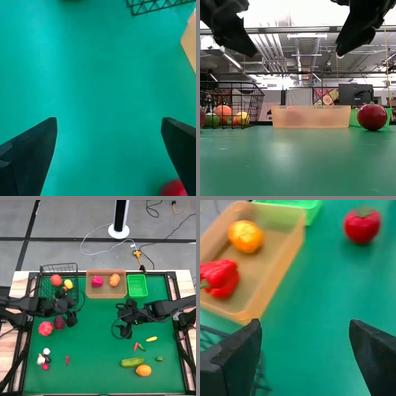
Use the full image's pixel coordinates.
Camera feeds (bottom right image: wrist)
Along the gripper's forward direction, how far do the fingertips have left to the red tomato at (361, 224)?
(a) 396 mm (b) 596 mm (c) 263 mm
(c) 263 mm
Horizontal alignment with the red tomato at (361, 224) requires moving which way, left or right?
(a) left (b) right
(b) right
